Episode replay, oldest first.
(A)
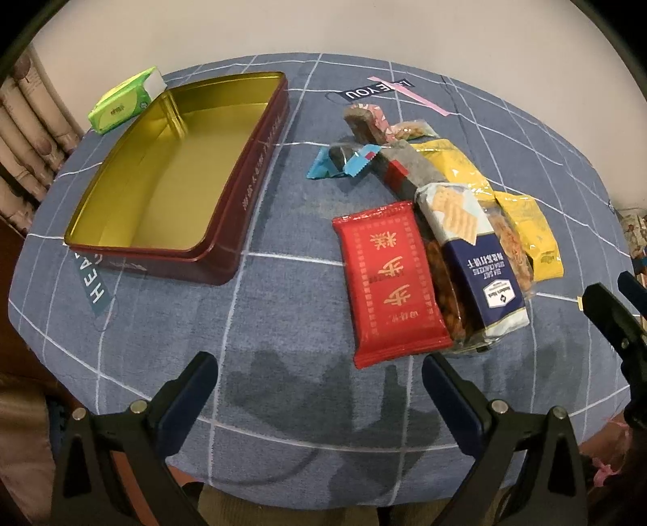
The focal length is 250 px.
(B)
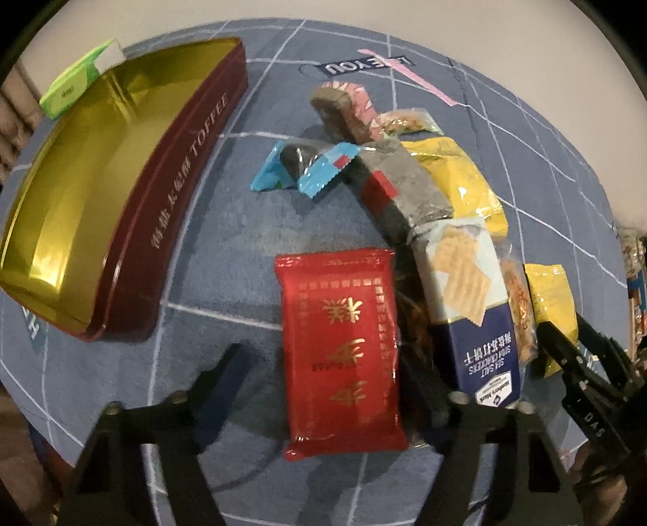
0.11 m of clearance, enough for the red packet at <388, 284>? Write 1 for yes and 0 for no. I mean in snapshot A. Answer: 1
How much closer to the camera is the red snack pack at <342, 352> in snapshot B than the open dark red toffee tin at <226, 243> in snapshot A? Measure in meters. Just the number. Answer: 0.048
